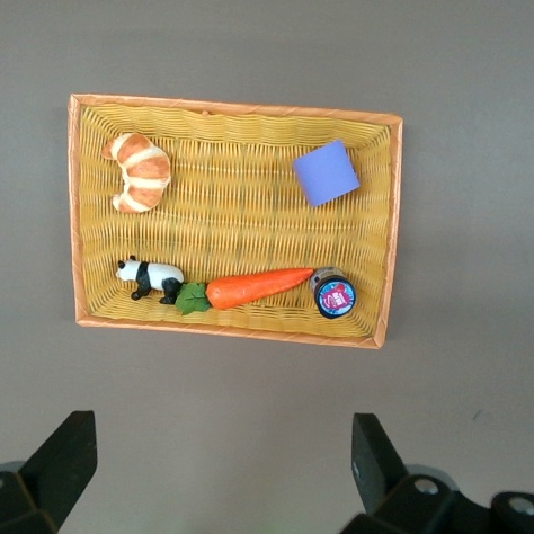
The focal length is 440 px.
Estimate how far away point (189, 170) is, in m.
0.582
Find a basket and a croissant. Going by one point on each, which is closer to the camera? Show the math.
Basket: at (233, 213), depth ≈ 58.9 cm
Croissant: at (143, 162), depth ≈ 53.4 cm
Compare the depths: 53.4 < 58.9
Closer to the camera: croissant
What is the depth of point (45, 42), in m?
0.565
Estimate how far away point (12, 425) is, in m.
0.653
